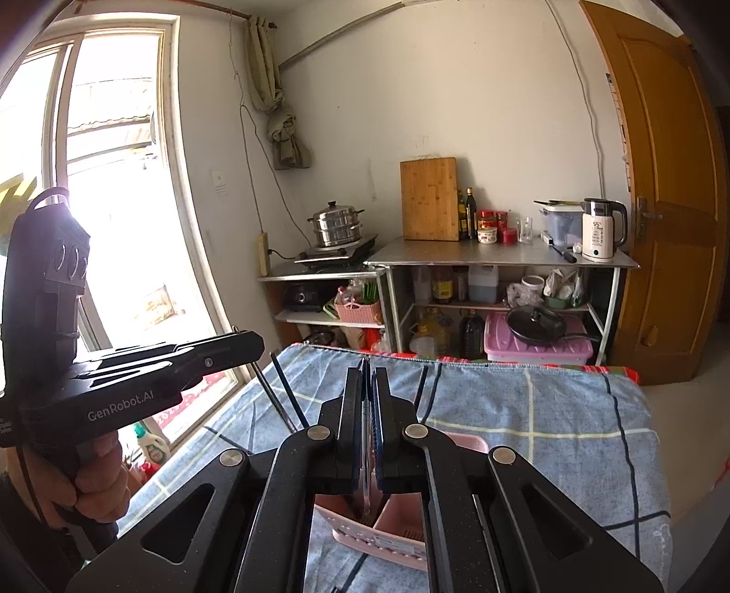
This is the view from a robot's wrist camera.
> Looking at this photo, what's the depth of pixel column 413, row 200? Roughly is fine.
1.4 metres.
> Report the point-to-point distance between pixel column 237, row 315 and pixel column 353, row 194. Roughly is fine.
1.0 metres.
> Is it pixel column 513, row 325 or pixel column 237, row 315 that's closer to the camera?
Pixel column 513, row 325.
> Depth estimate for pixel column 353, row 194, please. Roughly is fine.
1.6 metres.
> Tell me how far it is between pixel column 269, row 189 and pixel column 413, row 200. Roughly is fine.
0.8 metres.
> Depth-wise, pixel column 564, row 398 or pixel column 378, row 228: which comes first?
Pixel column 564, row 398.
> the depth at pixel column 269, row 189? Roughly is fine.
1.5 metres.
> Let me check the distance from pixel column 378, row 228 to pixel column 564, row 398. Roughly is fine.
1.4 metres.
